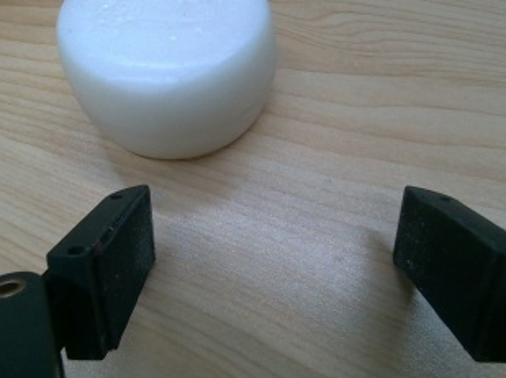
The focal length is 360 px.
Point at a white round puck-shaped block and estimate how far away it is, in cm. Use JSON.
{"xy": [169, 61], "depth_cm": 9.2}
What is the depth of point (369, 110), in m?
0.131
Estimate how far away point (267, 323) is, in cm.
9.6
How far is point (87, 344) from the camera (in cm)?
6.6
